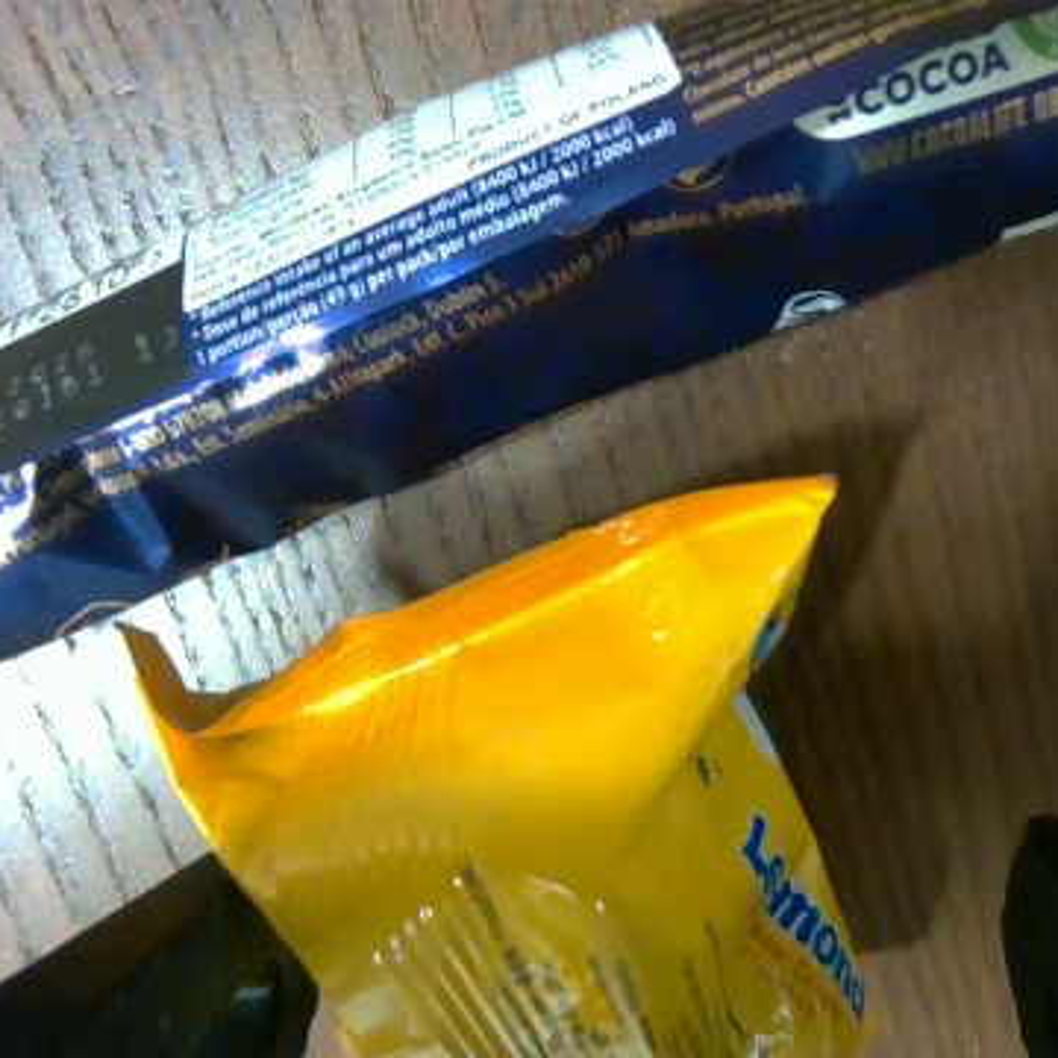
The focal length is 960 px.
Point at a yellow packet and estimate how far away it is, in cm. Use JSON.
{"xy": [492, 797], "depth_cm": 7.4}
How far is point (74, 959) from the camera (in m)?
0.06
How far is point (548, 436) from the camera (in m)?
0.10
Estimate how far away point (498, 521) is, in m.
0.11
